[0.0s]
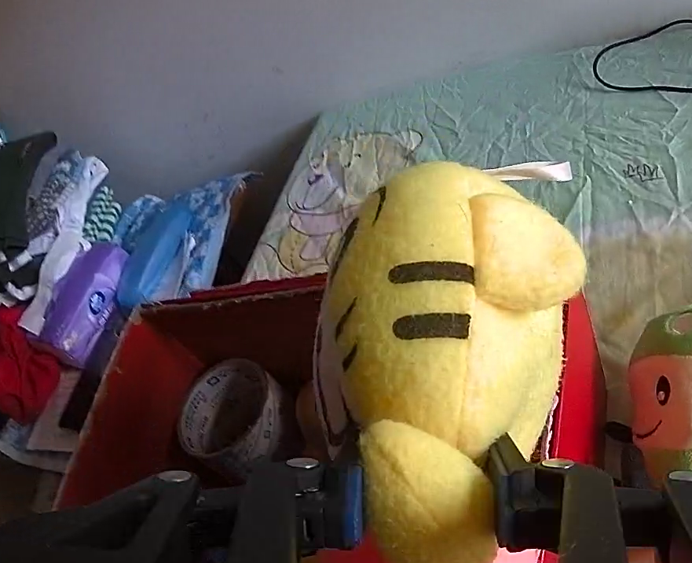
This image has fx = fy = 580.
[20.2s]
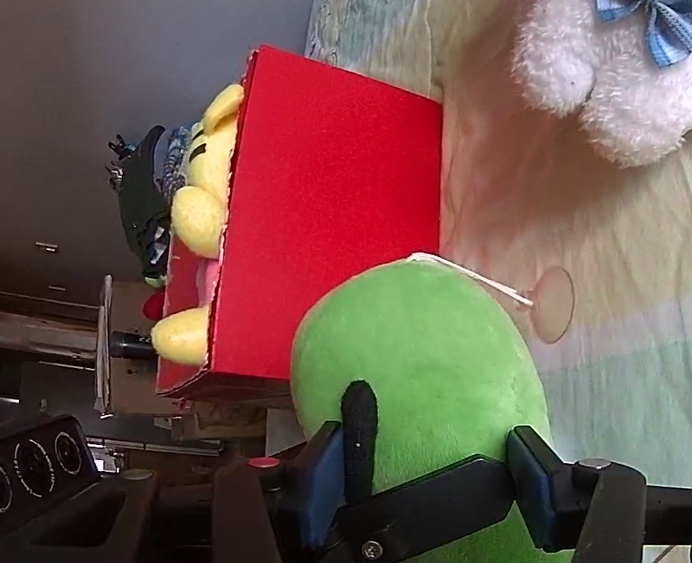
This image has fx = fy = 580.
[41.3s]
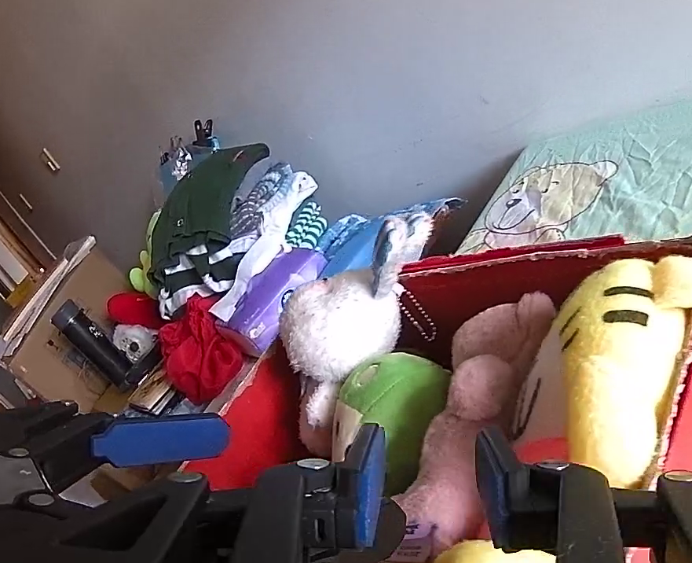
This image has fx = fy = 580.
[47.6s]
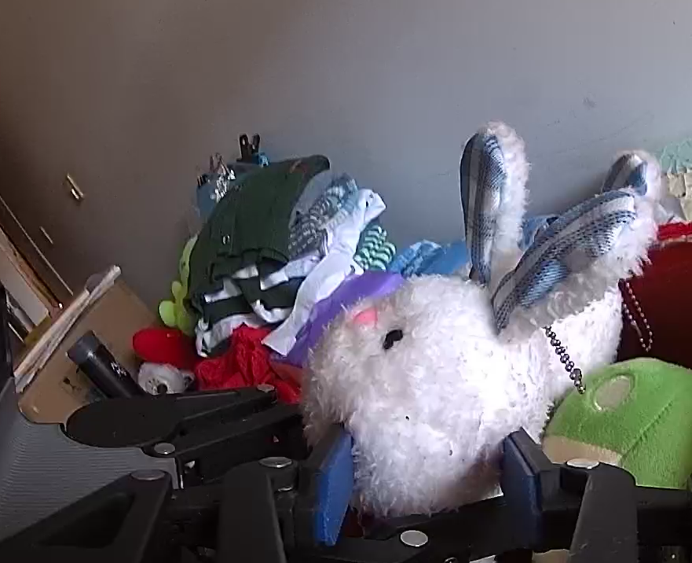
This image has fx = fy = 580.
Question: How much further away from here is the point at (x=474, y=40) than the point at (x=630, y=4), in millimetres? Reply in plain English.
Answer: 142 mm behind.

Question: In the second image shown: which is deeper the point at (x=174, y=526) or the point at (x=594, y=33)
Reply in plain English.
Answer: It's the point at (x=594, y=33).

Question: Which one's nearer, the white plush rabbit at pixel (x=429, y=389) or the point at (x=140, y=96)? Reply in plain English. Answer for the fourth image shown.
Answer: The white plush rabbit at pixel (x=429, y=389) is closer.

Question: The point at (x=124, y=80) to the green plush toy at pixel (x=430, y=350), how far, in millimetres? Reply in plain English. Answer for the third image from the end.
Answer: It comes to 1054 mm.

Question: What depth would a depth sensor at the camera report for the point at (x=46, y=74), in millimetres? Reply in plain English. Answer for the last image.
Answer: Close to 1298 mm.

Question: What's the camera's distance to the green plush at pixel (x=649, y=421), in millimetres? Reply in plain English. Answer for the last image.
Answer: I'd estimate 153 mm.

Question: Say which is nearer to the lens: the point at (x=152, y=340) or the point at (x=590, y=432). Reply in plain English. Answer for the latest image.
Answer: the point at (x=590, y=432)

